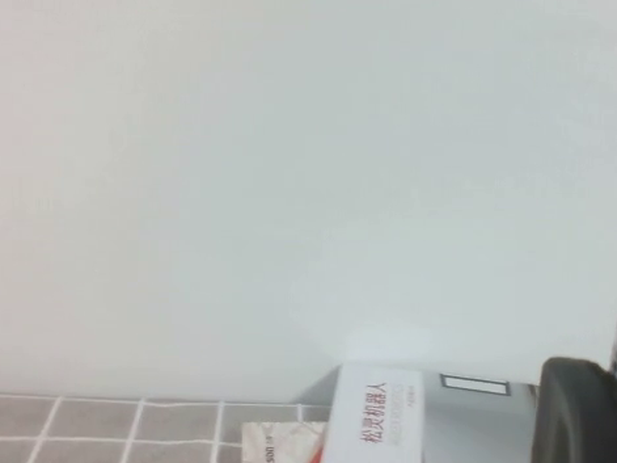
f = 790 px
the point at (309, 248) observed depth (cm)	44.6
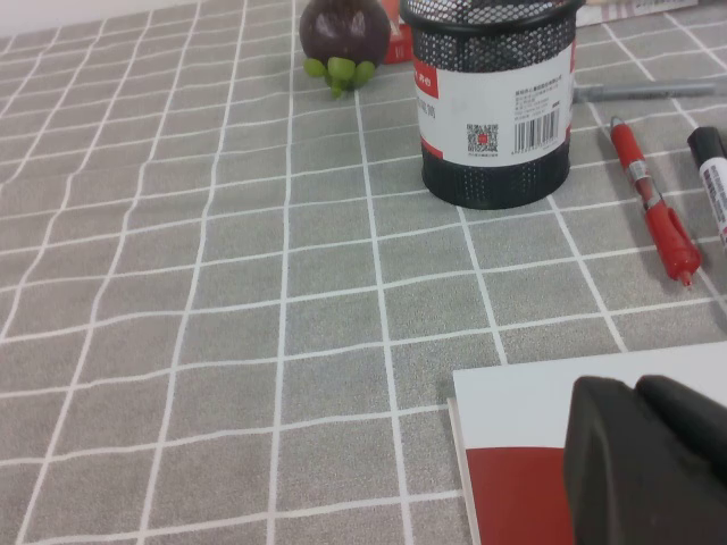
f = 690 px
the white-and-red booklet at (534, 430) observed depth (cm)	25.7
